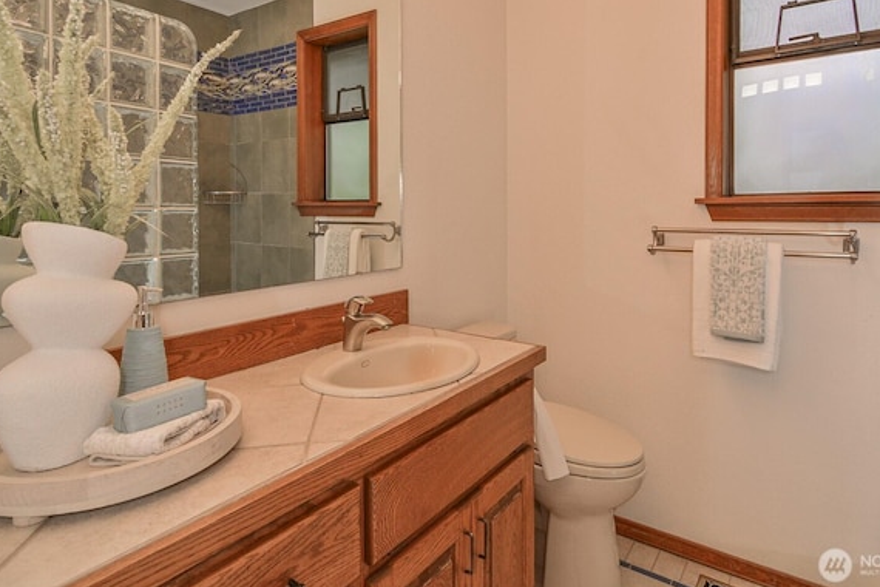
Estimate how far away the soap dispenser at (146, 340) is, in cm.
80.9
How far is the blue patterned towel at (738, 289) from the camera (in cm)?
161.4
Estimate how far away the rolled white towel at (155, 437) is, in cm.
63.1
